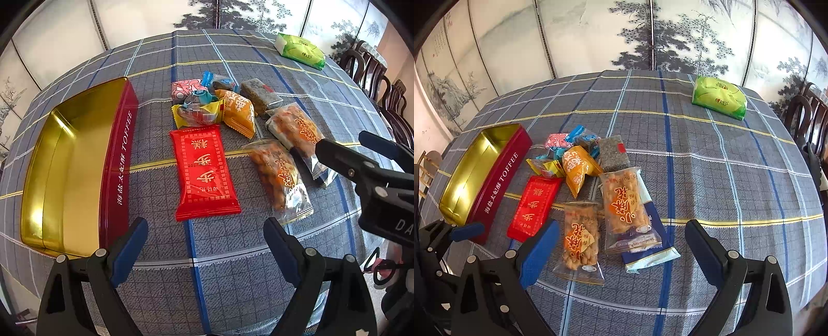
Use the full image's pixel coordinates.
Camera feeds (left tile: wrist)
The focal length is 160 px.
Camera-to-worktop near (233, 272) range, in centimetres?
Around 13.3 cm.
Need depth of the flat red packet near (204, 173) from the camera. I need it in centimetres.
Around 15.7 cm.
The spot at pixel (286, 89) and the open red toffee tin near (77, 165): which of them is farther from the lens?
The spot at pixel (286, 89).
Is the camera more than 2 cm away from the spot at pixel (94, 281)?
Yes.
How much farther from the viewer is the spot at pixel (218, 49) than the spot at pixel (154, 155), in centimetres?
Around 10.9 cm.
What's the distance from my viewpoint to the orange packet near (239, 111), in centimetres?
Around 16.8 cm.
